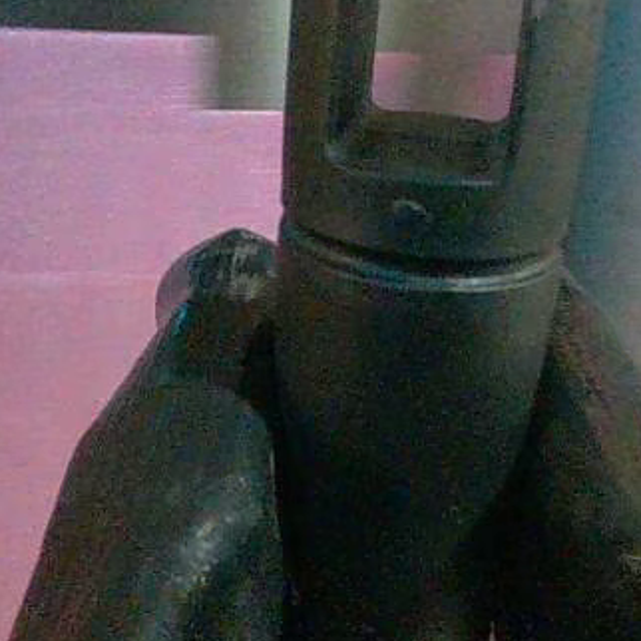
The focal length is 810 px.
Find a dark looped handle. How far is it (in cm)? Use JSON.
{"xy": [379, 180], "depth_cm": 5.8}
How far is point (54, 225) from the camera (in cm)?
34.7
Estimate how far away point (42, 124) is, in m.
0.336
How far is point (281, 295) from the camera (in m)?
0.066
